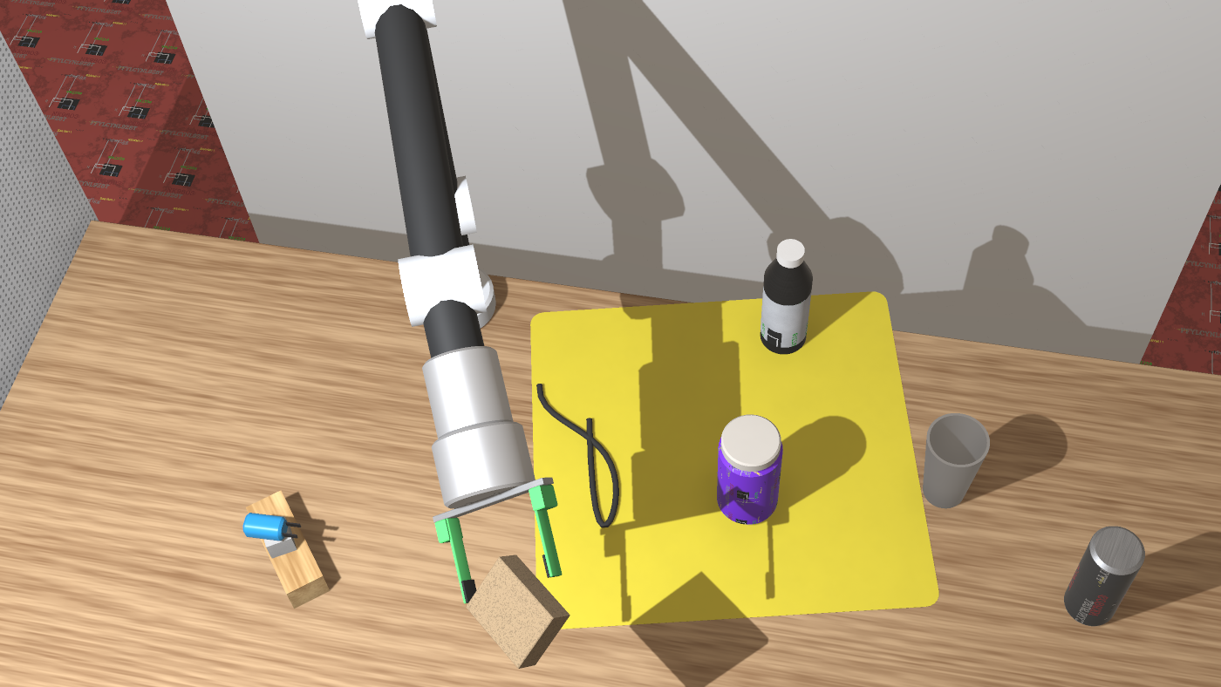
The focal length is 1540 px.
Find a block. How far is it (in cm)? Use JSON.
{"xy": [296, 563], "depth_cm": 164.8}
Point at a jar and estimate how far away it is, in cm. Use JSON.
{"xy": [749, 469], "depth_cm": 158.7}
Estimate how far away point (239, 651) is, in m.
1.637
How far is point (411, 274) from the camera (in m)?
1.403
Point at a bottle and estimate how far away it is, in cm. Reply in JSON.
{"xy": [786, 299], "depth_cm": 171.8}
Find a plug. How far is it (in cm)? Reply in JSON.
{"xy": [267, 527], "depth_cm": 161.6}
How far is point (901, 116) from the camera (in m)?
2.036
